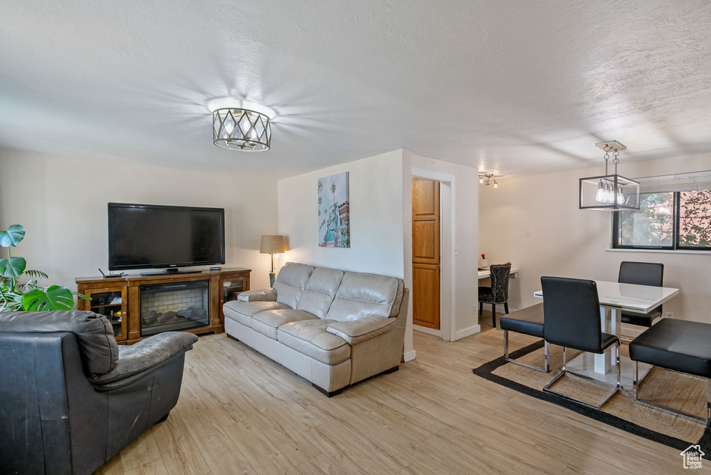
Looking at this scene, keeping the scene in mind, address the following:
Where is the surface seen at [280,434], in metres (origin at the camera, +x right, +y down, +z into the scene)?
(-0.51, 1.34, 2.27)

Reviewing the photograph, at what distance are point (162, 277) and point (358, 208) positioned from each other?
2.55 metres

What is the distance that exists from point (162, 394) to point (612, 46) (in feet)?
10.7

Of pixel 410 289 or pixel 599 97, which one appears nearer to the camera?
pixel 599 97

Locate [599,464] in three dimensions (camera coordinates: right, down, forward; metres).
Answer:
(1.43, 1.32, 1.95)

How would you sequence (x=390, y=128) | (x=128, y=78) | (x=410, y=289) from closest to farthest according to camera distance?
(x=128, y=78), (x=390, y=128), (x=410, y=289)

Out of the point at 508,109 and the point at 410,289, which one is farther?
the point at 410,289

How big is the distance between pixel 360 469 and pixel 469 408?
3.55ft

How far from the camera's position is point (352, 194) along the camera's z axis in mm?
4051

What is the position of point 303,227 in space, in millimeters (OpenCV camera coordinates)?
(-781, -145, 4980)

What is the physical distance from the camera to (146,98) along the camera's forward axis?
7.08 ft

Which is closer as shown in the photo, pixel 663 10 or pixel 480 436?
pixel 663 10

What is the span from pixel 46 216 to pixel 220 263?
1951 mm

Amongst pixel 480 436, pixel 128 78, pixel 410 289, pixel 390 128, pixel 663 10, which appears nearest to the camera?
pixel 663 10

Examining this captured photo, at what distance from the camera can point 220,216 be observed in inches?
188

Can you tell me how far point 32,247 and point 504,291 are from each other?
5875 millimetres

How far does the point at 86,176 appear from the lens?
4.02 meters

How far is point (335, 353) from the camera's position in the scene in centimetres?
272

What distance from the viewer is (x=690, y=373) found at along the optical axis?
7.57 feet

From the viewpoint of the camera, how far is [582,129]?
9.35 feet

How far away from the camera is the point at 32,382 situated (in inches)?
65.5

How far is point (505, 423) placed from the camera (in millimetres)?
2379

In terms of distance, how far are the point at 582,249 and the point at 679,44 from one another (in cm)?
376
